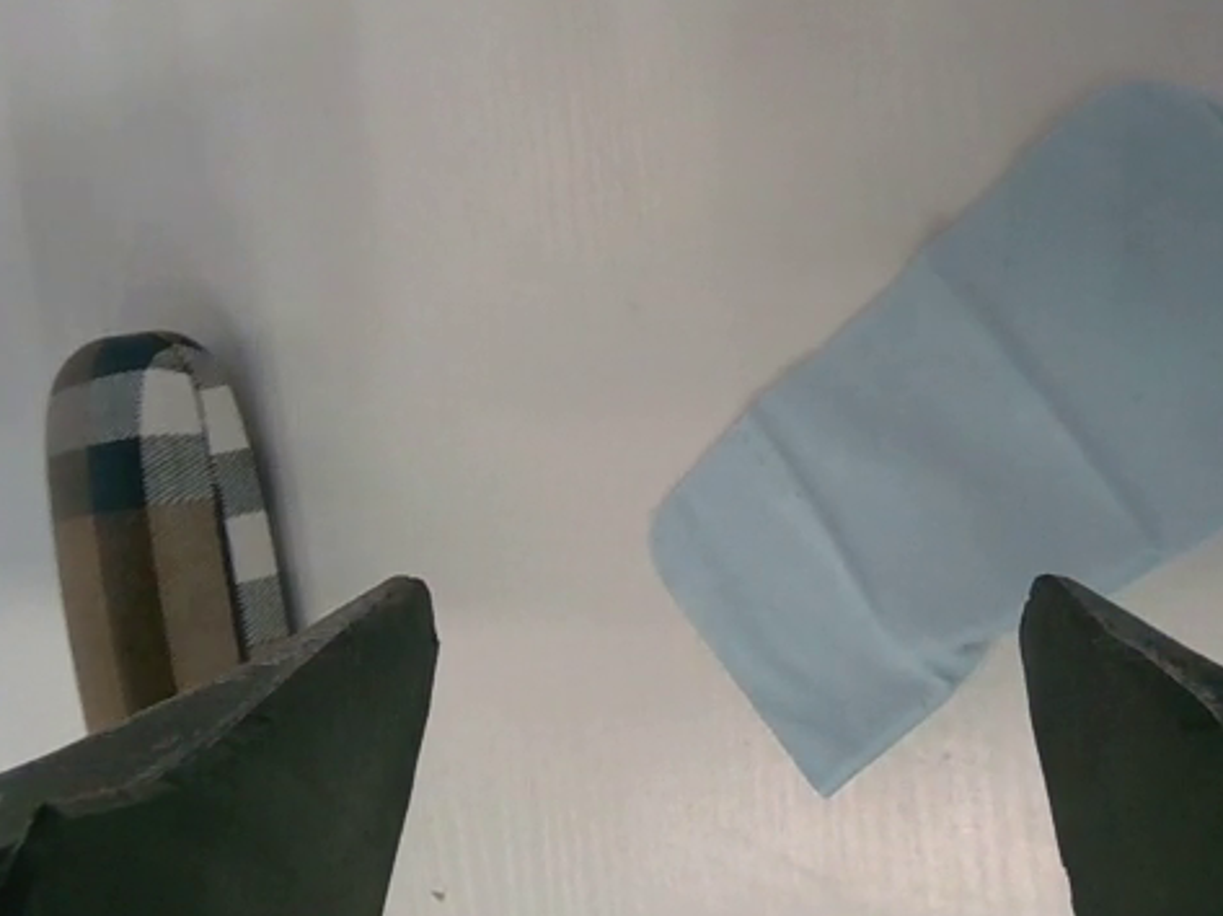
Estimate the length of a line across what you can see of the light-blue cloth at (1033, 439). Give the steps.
True size ≈ 6.7 cm
Edge pixels: (910, 265), (1131, 578)
Apparent size = √((1131 − 910)² + (578 − 265)²) = 383 px
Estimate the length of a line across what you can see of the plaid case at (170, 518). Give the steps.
True size ≈ 5.1 cm
Edge pixels: (56, 543), (261, 500)
Apparent size = √((261 − 56)² + (543 − 500)²) = 209 px
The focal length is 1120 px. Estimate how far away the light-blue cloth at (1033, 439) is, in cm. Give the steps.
Depth = focal length × true size / apparent size = 1120 × 6.7 / 383 = 19.6 cm
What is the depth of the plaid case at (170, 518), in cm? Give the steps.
Depth = focal length × true size / apparent size = 1120 × 5.1 / 209 = 27.3 cm
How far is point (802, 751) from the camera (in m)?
0.22
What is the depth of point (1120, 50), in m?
0.18
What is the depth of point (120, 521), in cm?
26.5
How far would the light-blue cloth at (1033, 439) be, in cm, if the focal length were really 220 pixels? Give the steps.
Depth = focal length × true size / apparent size = 220 × 6.7 / 383 = 3.8 cm
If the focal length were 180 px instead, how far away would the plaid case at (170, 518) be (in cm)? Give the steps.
Depth = focal length × true size / apparent size = 180 × 5.1 / 209 = 4.4 cm
